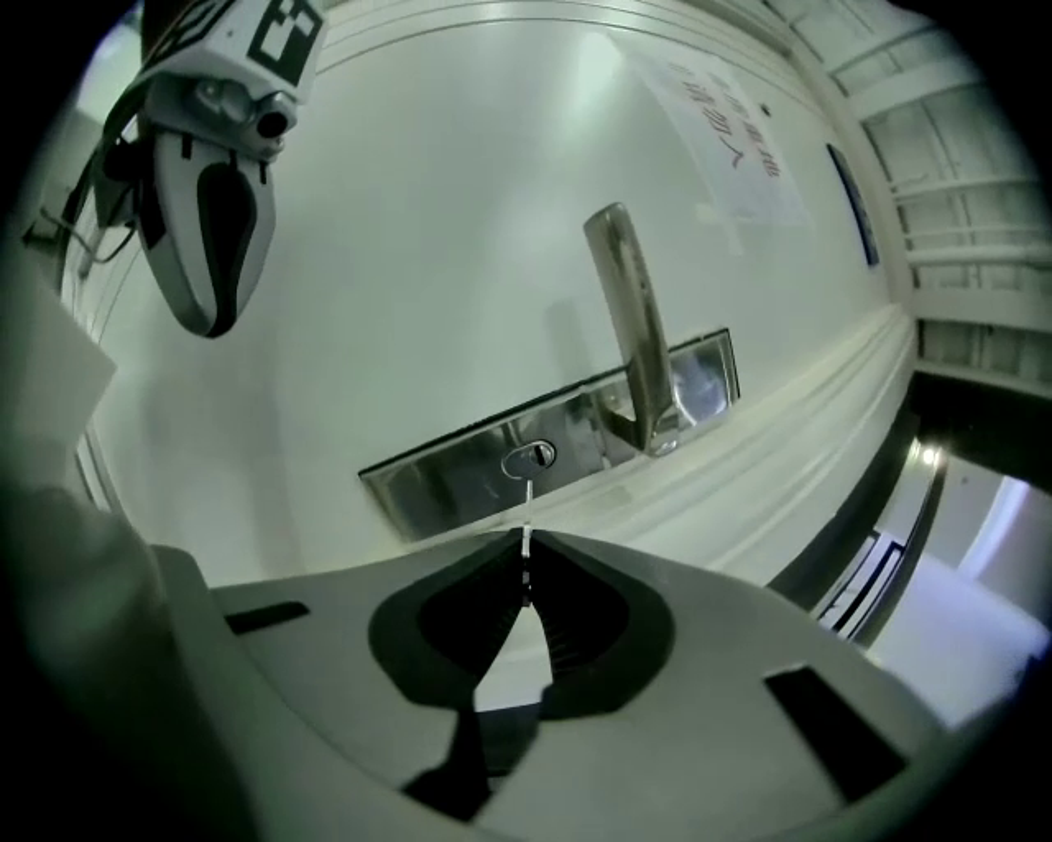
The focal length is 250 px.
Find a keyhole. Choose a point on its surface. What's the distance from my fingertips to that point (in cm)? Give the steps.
Where the fingertips would meet: at (513, 533), depth ≈ 10.7 cm
Keyhole: at (530, 458), depth ≈ 17.7 cm
Ahead = object depth − fingertip depth = 17.7 − 10.7 = 7.0 cm
Right of the fingertips ≈ 0.8 cm
Down from the fingertips ≈ -2.3 cm
Distance = √(ahead² + right² + down²) = √(7.0² + 0.8² + (-2.3)²) = 7.4 cm
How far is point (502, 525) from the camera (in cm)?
18.6
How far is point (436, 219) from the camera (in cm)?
14.6
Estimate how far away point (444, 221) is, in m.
0.15
